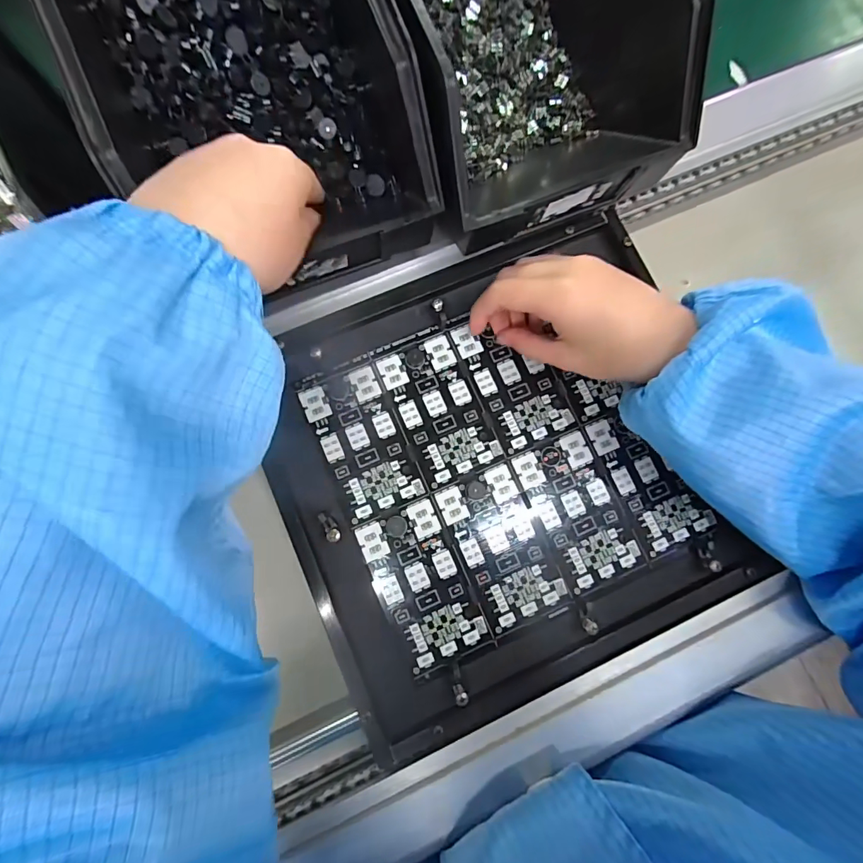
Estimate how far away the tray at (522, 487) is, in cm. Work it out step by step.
Endpoints: (370, 751), (780, 566)
True size ≈ 29.9 cm
Size in the image = √((780 − 370)² + (751 − 566)²) = 450 px
Focal length ≈ 440 px
Distance from the camera = focal length × true size ÷ size in the image = 440 × 29.9 ÷ 450 = 29.2 cm
